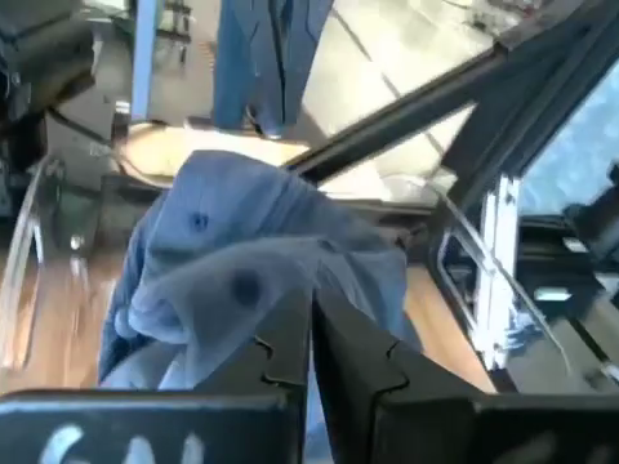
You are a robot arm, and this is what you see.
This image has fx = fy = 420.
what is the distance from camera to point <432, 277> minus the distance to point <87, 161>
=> 8.6 cm farther.
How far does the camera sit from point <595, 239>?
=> About 49.9 cm.
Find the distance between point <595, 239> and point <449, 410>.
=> Best guess: 55.2 cm.
